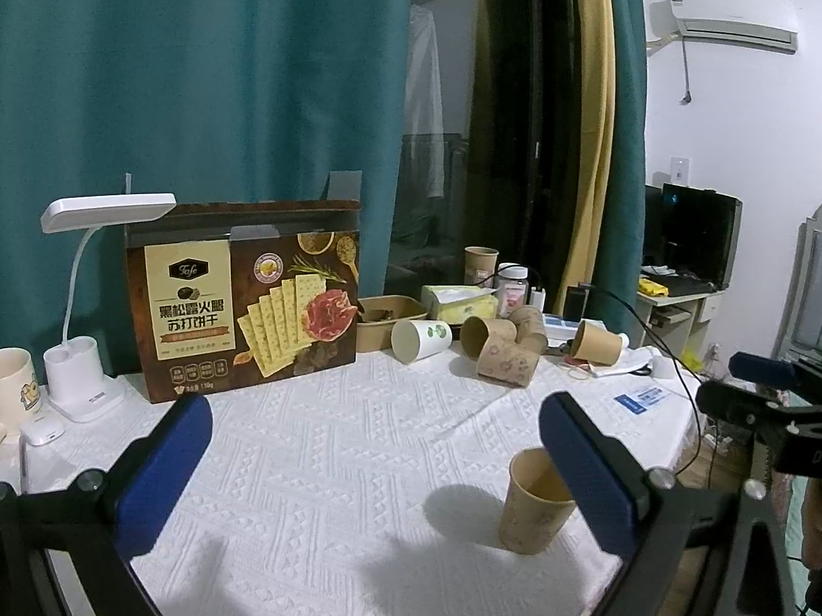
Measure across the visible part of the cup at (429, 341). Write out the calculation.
True span ~ 10.0 cm
Edge pixels: (391, 341), (451, 341)
Apparent span = 451 - 391 = 60 px
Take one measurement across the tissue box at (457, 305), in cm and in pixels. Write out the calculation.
True span ~ 13.9 cm
Edge pixels: (423, 305), (497, 305)
Apparent span = 497 - 423 = 74 px
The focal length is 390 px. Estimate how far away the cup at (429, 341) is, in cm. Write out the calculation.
Distance = focal length * true span / apparent span = 390 * 10.0 / 60 = 65.0 cm
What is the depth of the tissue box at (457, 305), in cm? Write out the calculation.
Distance = focal length * true span / apparent span = 390 * 13.9 / 74 = 73.3 cm
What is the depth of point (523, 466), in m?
0.29
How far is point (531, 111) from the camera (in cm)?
115.9
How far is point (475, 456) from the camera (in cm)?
40.5
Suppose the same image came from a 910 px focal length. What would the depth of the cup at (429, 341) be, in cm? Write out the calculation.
Distance = focal length * true span / apparent span = 910 * 10.0 / 60 = 151.7 cm
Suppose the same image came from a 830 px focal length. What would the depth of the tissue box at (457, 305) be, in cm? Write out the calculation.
Distance = focal length * true span / apparent span = 830 * 13.9 / 74 = 155.9 cm
